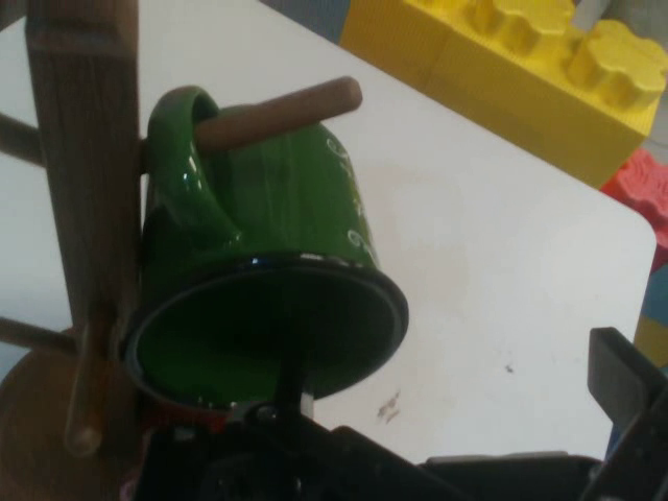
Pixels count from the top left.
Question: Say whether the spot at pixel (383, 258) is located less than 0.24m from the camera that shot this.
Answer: No.

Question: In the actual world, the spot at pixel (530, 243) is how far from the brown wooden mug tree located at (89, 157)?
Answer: I'd say 0.47m.

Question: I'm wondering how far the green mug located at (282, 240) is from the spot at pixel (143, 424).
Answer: Around 0.17m.

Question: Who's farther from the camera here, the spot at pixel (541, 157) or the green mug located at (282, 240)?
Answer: The spot at pixel (541, 157) is deeper.

